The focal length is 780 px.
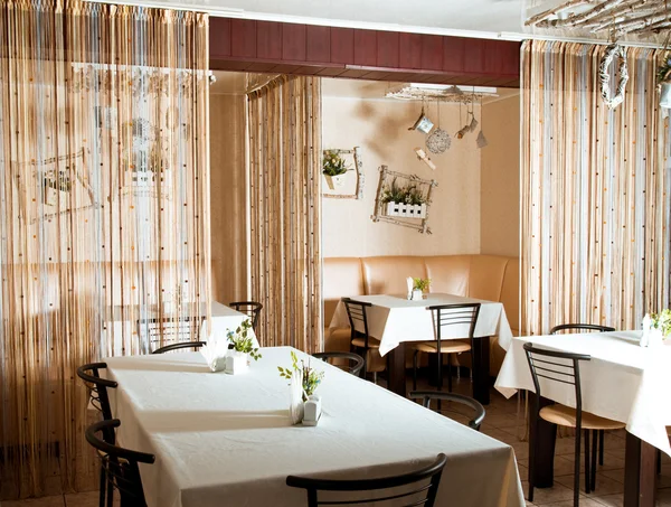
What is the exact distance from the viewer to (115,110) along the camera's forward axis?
4.77 m

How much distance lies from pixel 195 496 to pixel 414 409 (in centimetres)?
113

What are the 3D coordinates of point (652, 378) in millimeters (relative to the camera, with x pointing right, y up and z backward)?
(1573, -622, -3877)

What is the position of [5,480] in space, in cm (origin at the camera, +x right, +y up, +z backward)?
(-200, -137, -473)

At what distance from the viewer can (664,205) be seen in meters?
6.04

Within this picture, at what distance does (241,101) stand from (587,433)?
503 cm

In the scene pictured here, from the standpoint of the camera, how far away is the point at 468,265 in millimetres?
8695

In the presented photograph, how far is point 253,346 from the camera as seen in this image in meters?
3.91

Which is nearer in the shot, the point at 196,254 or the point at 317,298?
the point at 196,254

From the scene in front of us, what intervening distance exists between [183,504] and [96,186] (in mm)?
2958

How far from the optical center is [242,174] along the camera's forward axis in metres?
8.12

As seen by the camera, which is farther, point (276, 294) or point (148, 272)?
point (276, 294)

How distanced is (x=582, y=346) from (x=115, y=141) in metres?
3.06

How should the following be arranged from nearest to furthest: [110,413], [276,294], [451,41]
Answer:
[110,413], [451,41], [276,294]

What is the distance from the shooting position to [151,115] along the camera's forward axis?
4.87 metres

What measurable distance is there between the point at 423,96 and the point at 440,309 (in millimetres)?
2557

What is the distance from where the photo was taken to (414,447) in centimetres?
260

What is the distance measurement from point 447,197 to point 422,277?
1009 mm

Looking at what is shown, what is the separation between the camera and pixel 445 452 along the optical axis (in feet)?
8.33

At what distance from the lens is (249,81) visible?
7.43m

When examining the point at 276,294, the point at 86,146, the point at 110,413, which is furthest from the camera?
the point at 276,294

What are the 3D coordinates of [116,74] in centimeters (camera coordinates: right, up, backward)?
(-134, 109, -477)

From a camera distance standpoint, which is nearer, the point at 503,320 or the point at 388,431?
the point at 388,431
